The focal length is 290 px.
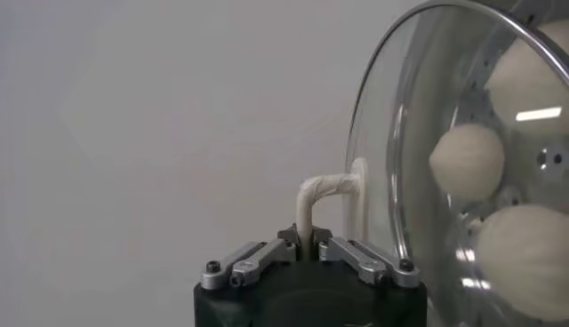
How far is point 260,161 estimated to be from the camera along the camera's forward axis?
0.537 metres

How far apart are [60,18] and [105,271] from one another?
0.452 meters

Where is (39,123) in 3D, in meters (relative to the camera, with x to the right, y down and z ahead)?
(-0.432, -0.071, 0.507)

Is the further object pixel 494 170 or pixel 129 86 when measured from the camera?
pixel 129 86

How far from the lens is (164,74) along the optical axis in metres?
0.521

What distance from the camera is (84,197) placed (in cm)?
51.8

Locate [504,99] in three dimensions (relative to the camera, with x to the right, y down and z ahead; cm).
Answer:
(15.7, -4.7, 20.8)

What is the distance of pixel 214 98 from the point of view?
1.740ft

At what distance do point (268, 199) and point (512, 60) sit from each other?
0.409 metres

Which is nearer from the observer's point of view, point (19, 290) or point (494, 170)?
point (494, 170)

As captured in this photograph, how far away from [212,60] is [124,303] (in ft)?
1.518

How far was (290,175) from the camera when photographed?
1.773 feet

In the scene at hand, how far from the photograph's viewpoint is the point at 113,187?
52.1cm

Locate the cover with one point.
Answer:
(391, 133)

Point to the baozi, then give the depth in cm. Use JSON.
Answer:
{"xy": [467, 159], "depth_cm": 26.6}

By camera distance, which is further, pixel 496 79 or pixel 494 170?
pixel 494 170

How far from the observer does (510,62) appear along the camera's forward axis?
200mm

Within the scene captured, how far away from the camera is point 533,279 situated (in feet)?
0.618

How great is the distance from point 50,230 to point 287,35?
0.552 metres
